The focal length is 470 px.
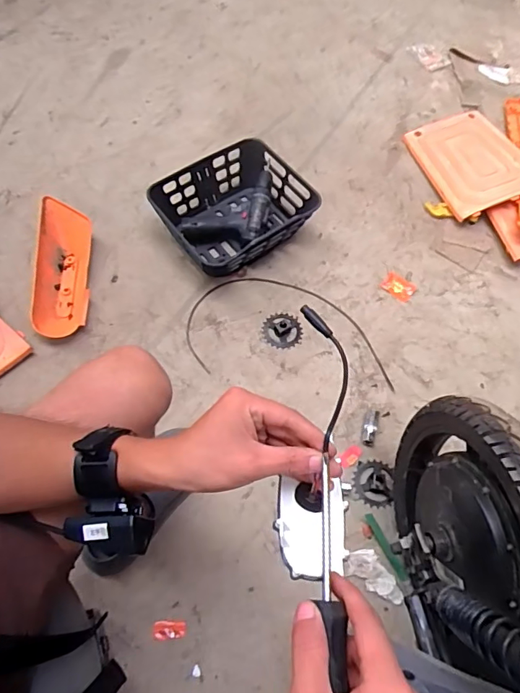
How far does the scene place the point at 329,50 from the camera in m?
1.486

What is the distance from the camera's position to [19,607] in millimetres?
456

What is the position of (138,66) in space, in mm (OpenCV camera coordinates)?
(-362, -838, 1415)

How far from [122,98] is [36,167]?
32.6 centimetres

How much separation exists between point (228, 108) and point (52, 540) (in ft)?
4.106

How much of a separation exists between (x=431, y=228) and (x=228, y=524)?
0.851 m

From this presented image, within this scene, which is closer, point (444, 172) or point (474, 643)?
point (474, 643)

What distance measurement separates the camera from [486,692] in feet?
1.627

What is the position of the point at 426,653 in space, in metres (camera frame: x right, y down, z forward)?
(0.193, 0.357, 0.549)

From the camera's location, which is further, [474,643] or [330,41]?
[330,41]

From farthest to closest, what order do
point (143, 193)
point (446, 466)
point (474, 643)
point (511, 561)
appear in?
point (143, 193), point (446, 466), point (511, 561), point (474, 643)

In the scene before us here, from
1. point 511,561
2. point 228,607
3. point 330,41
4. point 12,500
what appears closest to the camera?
point 12,500

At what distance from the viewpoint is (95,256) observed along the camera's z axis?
42.97 inches

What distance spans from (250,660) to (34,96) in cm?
147.6

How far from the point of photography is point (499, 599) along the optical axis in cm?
57.3

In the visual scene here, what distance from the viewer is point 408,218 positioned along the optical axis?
1.200 m

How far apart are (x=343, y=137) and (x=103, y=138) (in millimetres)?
658

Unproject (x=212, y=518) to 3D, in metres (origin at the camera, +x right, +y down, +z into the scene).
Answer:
(-0.087, 0.310, 0.852)

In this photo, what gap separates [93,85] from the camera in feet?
4.476

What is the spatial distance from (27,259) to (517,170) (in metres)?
1.222

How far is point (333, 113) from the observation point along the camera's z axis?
1365 mm

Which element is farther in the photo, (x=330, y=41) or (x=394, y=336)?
(x=330, y=41)

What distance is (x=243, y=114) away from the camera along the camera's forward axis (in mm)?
1340
